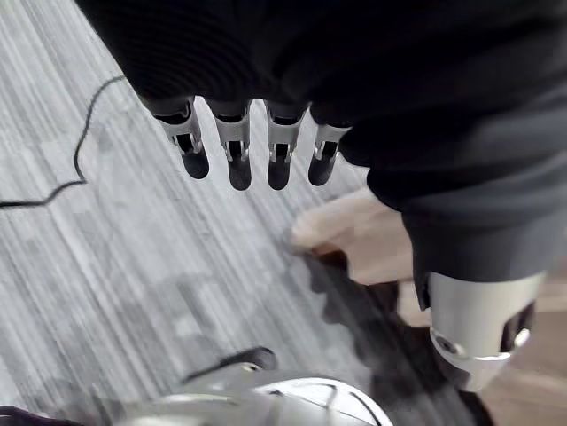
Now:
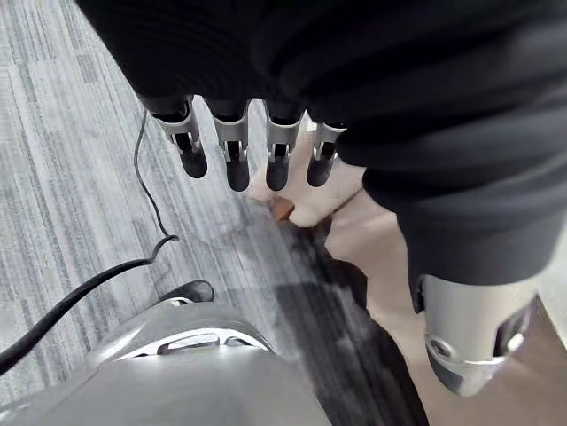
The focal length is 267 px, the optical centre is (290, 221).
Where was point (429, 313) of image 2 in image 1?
on the gripper
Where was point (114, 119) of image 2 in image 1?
[138, 183]
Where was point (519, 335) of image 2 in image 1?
on the gripper
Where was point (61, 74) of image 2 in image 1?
[74, 146]
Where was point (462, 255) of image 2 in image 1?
on the gripper
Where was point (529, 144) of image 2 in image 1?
on the gripper
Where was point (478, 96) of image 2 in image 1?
on the gripper
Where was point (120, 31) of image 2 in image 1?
on the gripper
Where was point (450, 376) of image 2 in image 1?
on the gripper
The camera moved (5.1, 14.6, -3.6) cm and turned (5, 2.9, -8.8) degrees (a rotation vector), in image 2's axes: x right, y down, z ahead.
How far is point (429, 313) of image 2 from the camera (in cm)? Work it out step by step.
Match in image 1: it moves with the camera, so can't triangulate
Estimated depth: about 8.4 cm
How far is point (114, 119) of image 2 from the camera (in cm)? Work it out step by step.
Match in image 1: (138, 183)
Lens distortion: small
Without the rotation = (138, 183) rotated by (-5, -2.9, 8.8) degrees = (128, 182)
Shift in y = 182 - 119 = 63 px
Pixels from centre = 182 - 221 = -39 px
Depth = (focal length * move down - pixels from centre * move ahead) / shift = (267 * 14.6 - (-39) * (-3.6)) / 63 = (3898.2 - 140.4) / 63 = 3757.8 / 63 = 59.6 cm
